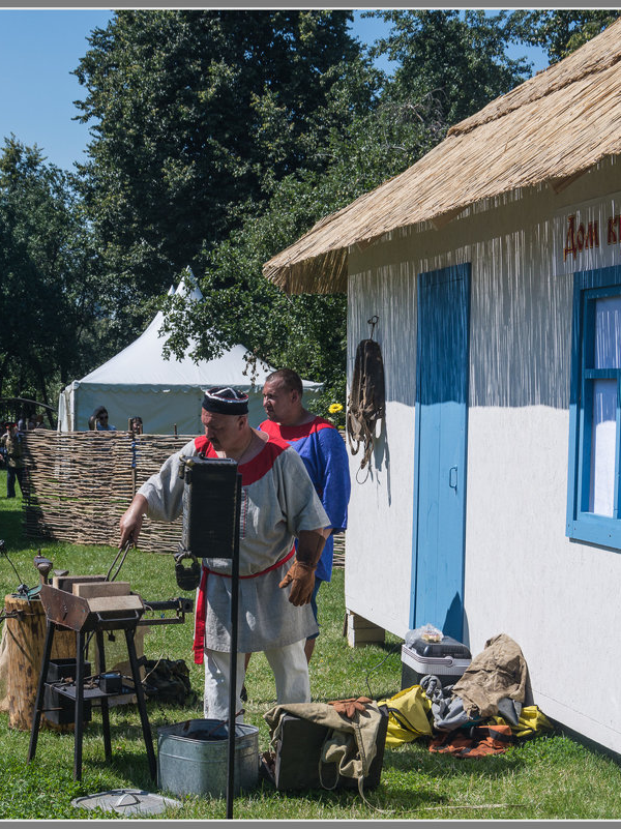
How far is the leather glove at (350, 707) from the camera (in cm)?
567.2
